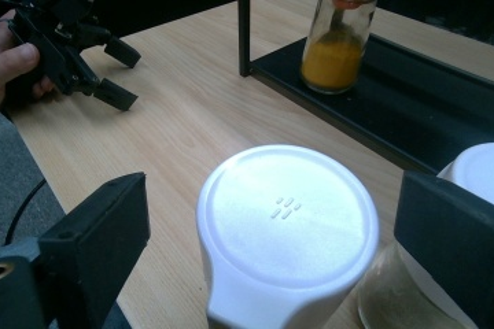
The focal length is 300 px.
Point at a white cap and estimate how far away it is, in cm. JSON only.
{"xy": [288, 220], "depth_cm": 9.5}
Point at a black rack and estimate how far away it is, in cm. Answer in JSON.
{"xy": [421, 110], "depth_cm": 32.1}
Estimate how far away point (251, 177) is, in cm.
10.6
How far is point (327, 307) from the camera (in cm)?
8.9
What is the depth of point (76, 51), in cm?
30.3
